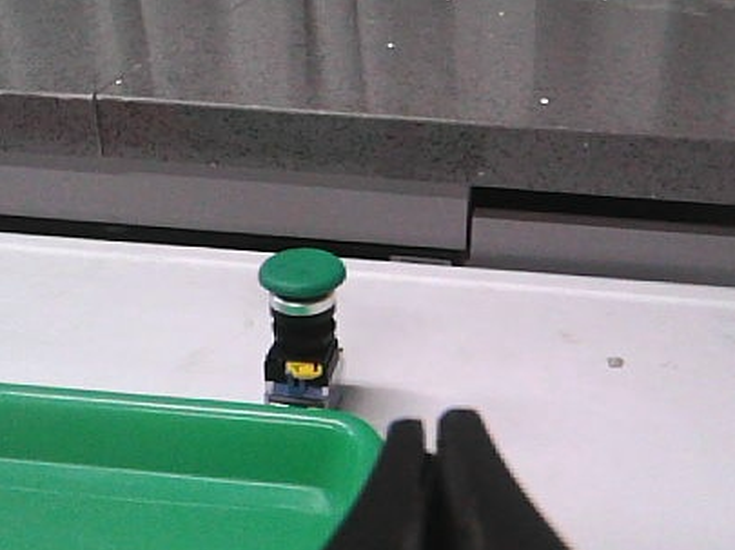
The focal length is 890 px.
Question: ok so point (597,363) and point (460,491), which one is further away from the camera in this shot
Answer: point (597,363)

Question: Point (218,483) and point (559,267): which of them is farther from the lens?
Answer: point (559,267)

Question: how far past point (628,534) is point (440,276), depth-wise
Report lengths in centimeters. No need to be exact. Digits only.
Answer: 19

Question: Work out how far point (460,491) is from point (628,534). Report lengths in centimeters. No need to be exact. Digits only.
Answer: 29

